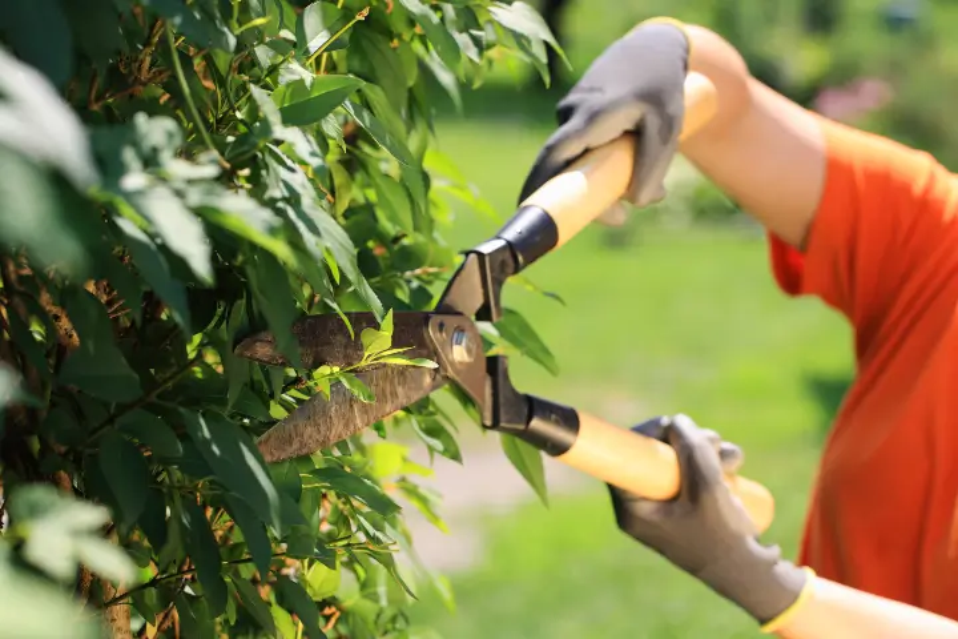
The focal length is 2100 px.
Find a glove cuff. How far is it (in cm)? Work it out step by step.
Position in the image: (760, 582)
Edge pixels: (709, 566), (806, 598)
Span in pixels = √((806 − 709)² + (598 − 566)²) = 102 px
Physical span ≈ 9.0 cm
Distance = focal length × physical span ÷ span in pixels = 2100 × 9.0 ÷ 102 = 185.3 cm
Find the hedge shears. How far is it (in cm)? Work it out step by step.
Position in the image: (466, 345)
Edge pixels: (258, 441), (713, 113)
Span in pixels = √((713 − 258)² + (441 − 113)²) = 561 px
Physical span ≈ 44.9 cm
Distance = focal length × physical span ÷ span in pixels = 2100 × 44.9 ÷ 561 = 168.1 cm
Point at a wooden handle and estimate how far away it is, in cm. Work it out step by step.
Position in the image: (649, 467)
Edge pixels: (575, 441), (772, 510)
Span in pixels = √((772 − 575)² + (510 − 441)²) = 209 px
Physical span ≈ 17.9 cm
Distance = focal length × physical span ÷ span in pixels = 2100 × 17.9 ÷ 209 = 179.9 cm
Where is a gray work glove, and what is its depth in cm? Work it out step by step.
Position in the image: (708, 525)
Edge pixels: (636, 426), (777, 615)
Span in pixels = √((777 − 636)² + (615 − 426)²) = 236 px
Physical span ≈ 20.7 cm
Distance = focal length × physical span ÷ span in pixels = 2100 × 20.7 ÷ 236 = 184.2 cm
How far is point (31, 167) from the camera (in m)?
1.09
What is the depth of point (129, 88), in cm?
137.7
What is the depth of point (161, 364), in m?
1.39
